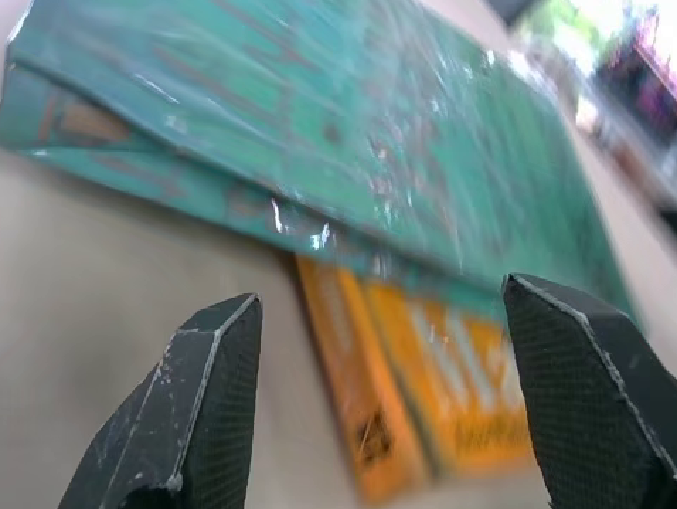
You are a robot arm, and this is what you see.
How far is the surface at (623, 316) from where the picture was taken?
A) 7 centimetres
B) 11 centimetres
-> A
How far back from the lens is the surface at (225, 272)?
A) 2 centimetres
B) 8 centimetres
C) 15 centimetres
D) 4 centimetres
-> C
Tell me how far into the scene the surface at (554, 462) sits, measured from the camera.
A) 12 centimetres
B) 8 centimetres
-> B
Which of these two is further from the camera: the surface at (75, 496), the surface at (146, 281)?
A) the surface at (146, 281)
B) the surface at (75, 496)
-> A
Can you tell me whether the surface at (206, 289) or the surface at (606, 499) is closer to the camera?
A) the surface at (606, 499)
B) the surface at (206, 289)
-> A
